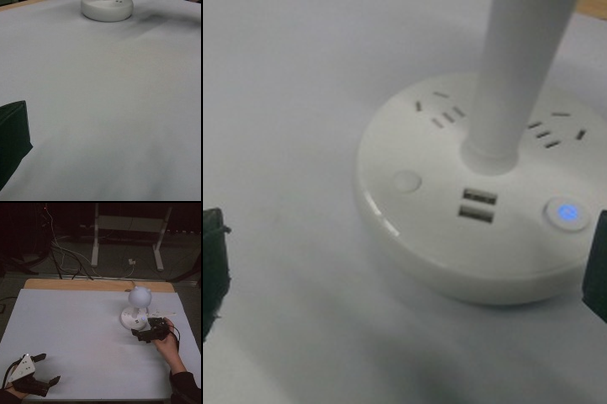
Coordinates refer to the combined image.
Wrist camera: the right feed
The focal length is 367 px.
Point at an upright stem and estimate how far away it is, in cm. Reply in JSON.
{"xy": [517, 76], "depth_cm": 11.6}
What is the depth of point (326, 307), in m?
0.158
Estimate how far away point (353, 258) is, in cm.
17.0
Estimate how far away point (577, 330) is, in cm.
14.5
